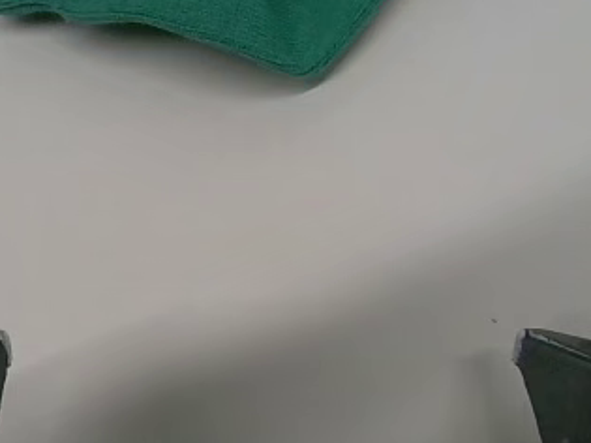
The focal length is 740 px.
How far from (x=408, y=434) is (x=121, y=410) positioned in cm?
4.7

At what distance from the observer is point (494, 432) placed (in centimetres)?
11.8

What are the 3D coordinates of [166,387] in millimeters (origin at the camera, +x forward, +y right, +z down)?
(124, -22, 28)

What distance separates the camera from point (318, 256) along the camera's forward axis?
0.14 m

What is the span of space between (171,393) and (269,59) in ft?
0.22

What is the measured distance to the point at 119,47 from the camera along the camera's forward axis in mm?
169

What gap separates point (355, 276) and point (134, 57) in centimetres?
7.5

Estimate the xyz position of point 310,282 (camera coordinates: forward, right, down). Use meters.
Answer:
(0.134, 0.002, 0.011)

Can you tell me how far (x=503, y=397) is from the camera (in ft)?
0.40

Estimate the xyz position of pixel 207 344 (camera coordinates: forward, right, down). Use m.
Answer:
(0.128, -0.016, 0.022)

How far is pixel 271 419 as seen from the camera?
0.12 meters

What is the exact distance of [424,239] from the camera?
0.448 feet

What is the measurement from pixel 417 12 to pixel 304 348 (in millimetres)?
79

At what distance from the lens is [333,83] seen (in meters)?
0.16

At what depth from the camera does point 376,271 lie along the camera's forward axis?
13.4 cm

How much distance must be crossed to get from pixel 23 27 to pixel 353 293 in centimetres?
10.7

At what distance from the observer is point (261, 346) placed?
0.13 m
